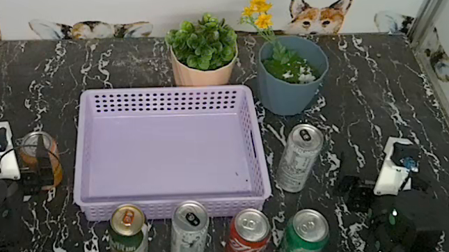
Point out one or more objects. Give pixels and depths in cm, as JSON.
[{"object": "green soda can", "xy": [307, 232], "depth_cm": 81.4}, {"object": "green and red can", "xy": [129, 231], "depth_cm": 82.4}, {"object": "red cola can", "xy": [250, 230], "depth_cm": 81.6}, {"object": "silver grey can", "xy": [188, 243], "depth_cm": 80.4}, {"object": "yellow flower in blue pot", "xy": [292, 69], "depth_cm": 108.3}, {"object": "green plant in pink pot", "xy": [203, 52], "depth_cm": 102.6}]
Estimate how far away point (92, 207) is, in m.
0.90
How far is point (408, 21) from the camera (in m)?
1.27
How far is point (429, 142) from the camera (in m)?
1.05
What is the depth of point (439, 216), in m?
0.95
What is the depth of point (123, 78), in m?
1.17
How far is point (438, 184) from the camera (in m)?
0.99
